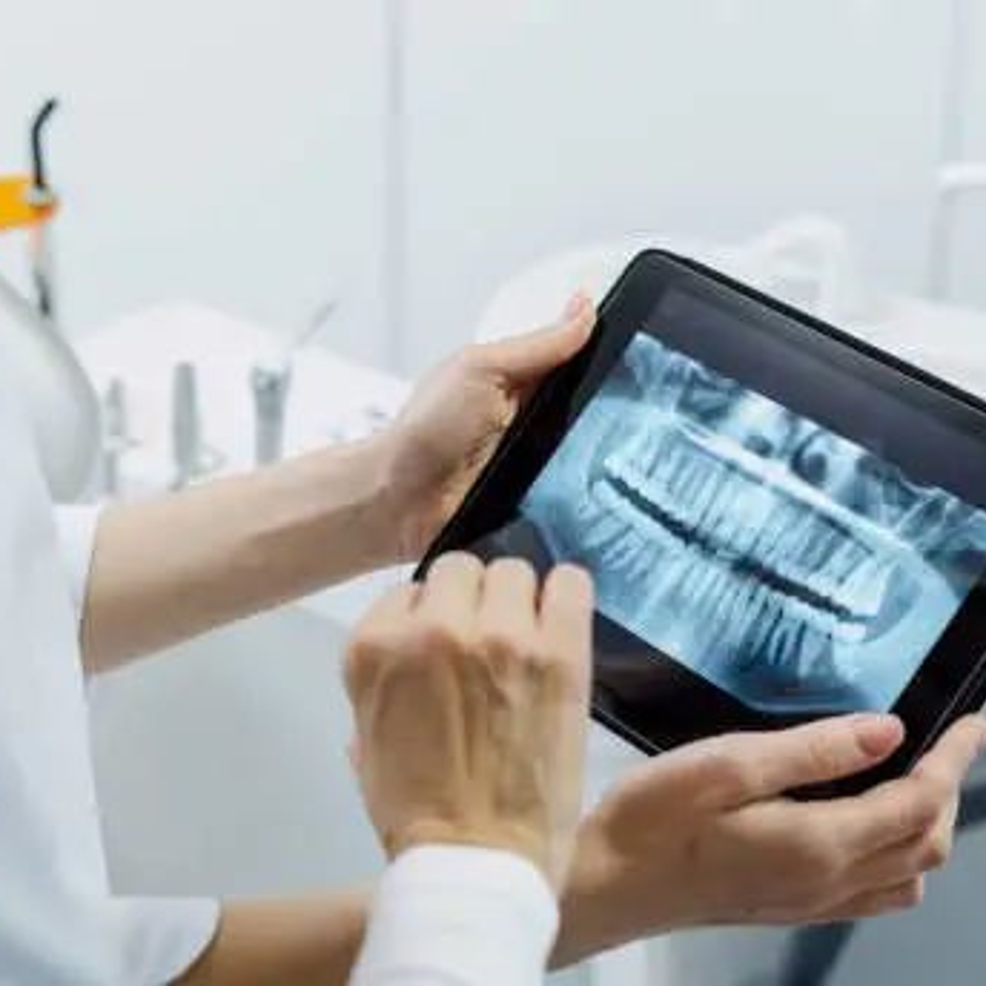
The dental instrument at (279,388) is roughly 2 cm across.
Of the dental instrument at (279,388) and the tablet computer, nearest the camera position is the tablet computer.
